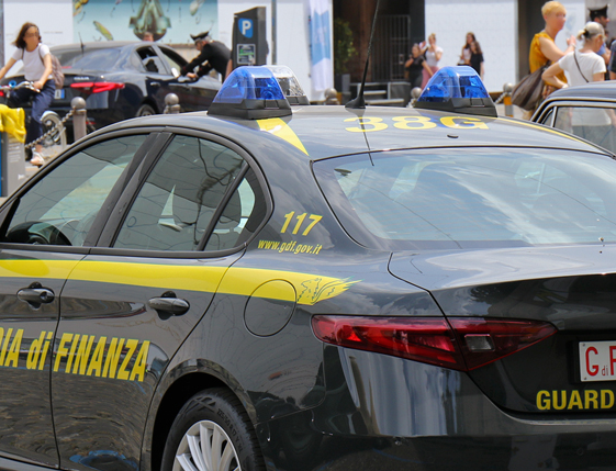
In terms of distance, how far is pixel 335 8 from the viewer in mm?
46678

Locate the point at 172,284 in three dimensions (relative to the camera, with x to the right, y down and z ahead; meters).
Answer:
(-0.40, 0.15, 4.99)

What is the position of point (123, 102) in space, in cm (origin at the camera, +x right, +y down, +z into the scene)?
(-273, -196, 2491)

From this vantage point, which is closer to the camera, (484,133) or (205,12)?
(484,133)

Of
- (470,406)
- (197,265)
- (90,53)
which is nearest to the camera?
(470,406)

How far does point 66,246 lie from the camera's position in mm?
5650

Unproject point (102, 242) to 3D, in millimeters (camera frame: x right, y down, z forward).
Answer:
(-667, 21, 5475)

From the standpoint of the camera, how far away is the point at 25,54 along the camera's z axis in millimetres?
21806

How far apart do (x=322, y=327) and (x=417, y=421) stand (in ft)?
1.21

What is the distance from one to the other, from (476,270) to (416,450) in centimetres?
50

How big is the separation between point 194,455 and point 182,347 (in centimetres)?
31

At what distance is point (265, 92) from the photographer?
553cm

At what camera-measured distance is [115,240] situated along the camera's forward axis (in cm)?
542

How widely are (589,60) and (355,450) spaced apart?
10.5 metres

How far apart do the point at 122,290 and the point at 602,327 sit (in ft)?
5.26

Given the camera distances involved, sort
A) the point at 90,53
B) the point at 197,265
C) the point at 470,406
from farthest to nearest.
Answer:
the point at 90,53 > the point at 197,265 > the point at 470,406

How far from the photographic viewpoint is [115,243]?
5.42m

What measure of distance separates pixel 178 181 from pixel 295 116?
0.46 m

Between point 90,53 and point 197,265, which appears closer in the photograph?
point 197,265

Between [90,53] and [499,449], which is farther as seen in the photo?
[90,53]

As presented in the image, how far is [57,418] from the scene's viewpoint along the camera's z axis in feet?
17.8

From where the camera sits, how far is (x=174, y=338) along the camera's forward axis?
4.89 meters

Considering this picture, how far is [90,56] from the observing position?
2565 centimetres
